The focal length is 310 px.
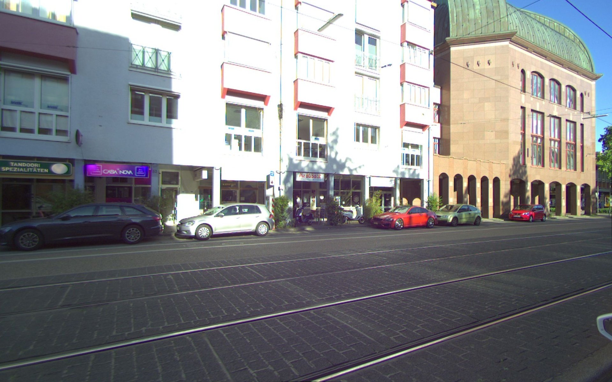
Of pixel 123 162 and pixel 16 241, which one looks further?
pixel 123 162

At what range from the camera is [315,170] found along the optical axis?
18.7 meters

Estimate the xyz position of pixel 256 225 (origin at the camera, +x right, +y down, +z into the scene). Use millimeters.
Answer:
(-2316, 1406, 14082)

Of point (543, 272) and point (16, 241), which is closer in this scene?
point (543, 272)

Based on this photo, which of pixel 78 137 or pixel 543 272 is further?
pixel 78 137

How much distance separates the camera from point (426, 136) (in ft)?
77.3

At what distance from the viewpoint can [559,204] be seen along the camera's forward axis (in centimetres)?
3443

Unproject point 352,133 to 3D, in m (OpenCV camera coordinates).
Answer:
(2.83, -3.67, 20.08)

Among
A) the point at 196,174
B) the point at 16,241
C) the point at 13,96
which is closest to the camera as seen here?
the point at 16,241

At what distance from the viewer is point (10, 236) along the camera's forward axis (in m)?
9.95

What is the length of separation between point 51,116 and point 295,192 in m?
14.9

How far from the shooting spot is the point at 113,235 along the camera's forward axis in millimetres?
11277

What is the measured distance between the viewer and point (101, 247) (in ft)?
35.2

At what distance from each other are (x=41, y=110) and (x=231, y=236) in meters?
8.86

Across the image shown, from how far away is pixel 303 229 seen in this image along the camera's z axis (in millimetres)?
16929

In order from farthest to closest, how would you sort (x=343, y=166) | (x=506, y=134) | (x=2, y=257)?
(x=506, y=134) → (x=343, y=166) → (x=2, y=257)

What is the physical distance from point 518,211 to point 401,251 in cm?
2350

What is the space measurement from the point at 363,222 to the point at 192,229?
11152mm

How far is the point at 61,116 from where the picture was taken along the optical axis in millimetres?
12836

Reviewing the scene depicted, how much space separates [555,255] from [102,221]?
46.8 ft

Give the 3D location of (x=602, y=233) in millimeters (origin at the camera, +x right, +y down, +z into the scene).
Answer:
(13230, 1739, 14116)

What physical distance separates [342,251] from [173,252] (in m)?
5.10

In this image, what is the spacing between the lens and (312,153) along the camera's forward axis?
21180mm
